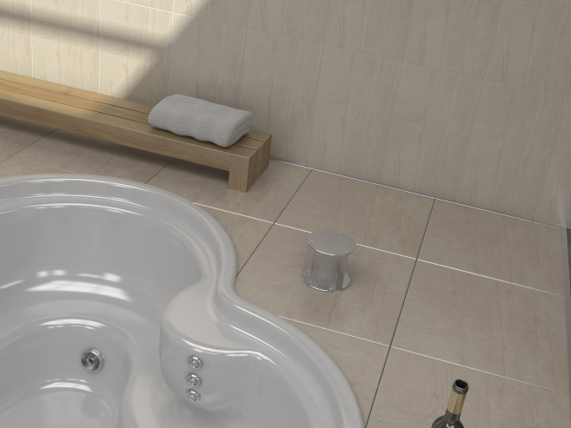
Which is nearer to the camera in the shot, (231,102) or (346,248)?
(346,248)

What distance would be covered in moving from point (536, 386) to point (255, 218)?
109cm

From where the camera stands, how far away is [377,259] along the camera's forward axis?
251 centimetres

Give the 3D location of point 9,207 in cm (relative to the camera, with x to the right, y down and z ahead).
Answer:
(-91, -2, 264)

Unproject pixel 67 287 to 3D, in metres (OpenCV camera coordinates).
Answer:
(-0.77, 0.26, 2.81)

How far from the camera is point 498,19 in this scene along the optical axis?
2.62m

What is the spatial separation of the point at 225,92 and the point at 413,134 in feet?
2.49

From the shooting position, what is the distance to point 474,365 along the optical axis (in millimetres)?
2080

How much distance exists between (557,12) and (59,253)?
1924 millimetres

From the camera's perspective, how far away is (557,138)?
2733mm

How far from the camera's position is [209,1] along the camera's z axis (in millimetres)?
2909

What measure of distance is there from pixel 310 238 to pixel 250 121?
2.49ft

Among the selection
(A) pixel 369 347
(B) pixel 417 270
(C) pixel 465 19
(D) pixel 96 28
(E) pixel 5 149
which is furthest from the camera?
(D) pixel 96 28

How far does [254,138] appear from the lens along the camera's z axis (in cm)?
292

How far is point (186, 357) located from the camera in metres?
2.13

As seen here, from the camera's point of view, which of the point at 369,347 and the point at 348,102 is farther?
the point at 348,102

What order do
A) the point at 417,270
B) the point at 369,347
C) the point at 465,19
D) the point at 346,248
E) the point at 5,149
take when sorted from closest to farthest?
the point at 369,347 → the point at 346,248 → the point at 417,270 → the point at 465,19 → the point at 5,149

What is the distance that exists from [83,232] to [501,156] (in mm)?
1534

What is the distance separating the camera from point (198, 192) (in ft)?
9.12

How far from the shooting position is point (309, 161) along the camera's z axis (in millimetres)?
3073

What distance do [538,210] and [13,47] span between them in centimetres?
222

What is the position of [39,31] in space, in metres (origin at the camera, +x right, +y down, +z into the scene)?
(-0.99, -0.74, 3.19)

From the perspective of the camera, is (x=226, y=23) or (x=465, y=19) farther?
(x=226, y=23)
